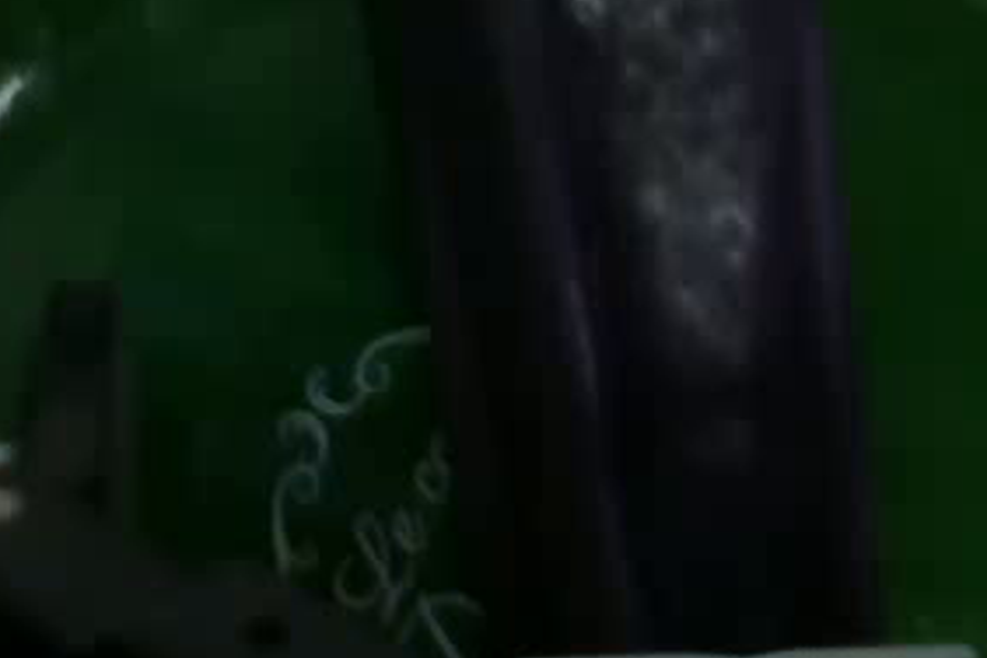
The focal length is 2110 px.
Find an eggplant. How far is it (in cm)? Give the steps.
Position in the image: (656, 190)
Edges: (423, 191), (829, 142)
Span in pixels = √((829 − 423)² + (191 − 142)²) = 409 px
True span ≈ 3.9 cm
Distance from the camera = focal length × true span / span in pixels = 2110 × 3.9 / 409 = 20.1 cm
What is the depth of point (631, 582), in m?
0.19
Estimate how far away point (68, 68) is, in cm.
23.1
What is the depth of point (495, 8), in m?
0.20
